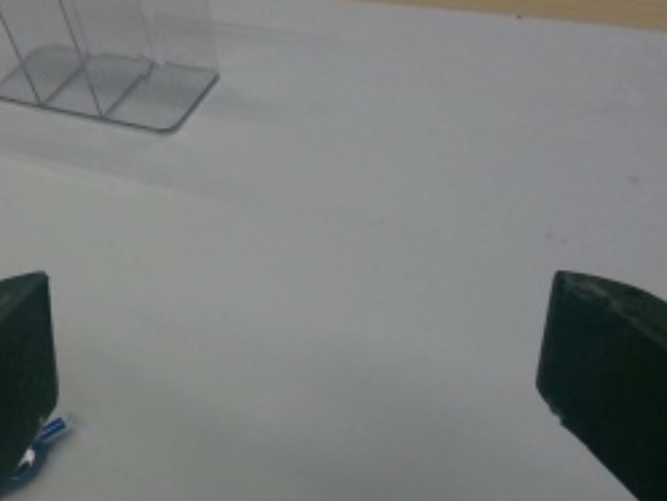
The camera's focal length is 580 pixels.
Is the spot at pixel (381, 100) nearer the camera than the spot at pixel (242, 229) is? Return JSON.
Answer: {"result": false}
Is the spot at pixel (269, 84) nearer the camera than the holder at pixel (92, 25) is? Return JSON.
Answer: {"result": false}
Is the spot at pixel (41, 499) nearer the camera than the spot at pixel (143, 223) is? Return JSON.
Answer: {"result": true}
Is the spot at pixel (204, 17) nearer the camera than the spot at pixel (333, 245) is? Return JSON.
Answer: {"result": false}
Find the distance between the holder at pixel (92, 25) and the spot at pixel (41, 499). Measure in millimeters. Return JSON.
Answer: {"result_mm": 196}
